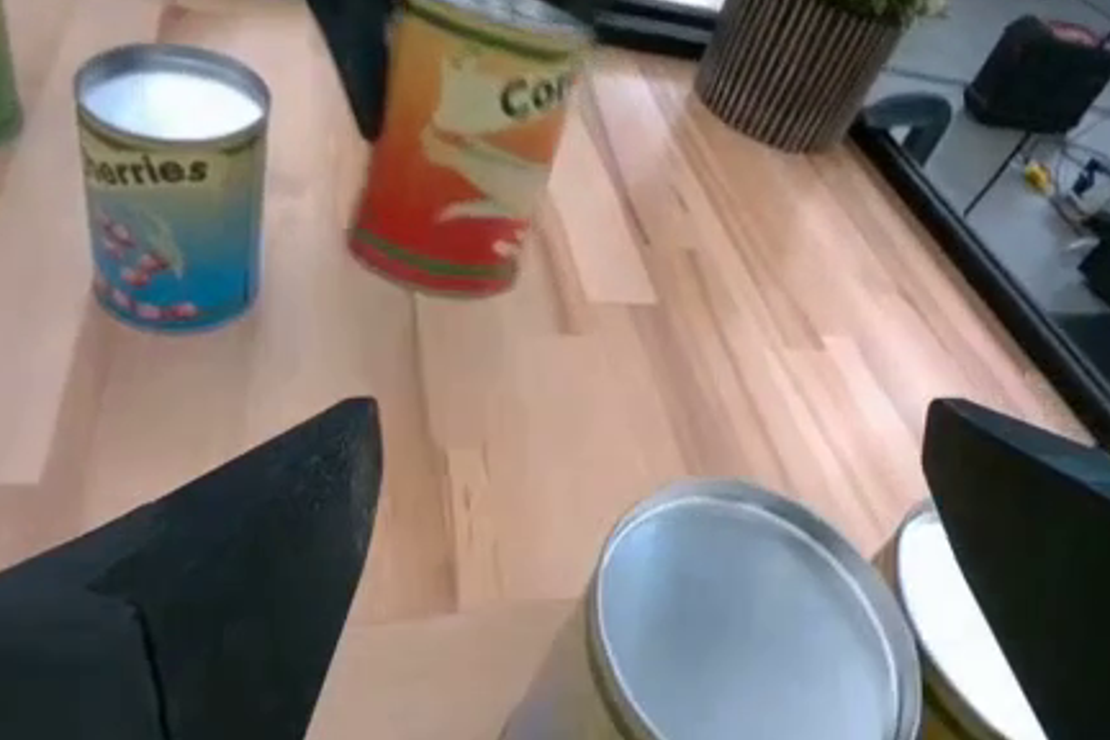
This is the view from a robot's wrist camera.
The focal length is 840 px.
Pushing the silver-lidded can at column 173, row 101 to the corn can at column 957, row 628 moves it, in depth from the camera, closer
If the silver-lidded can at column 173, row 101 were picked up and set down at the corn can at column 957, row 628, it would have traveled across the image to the right.
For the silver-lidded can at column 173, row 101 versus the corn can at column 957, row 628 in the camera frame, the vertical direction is up.
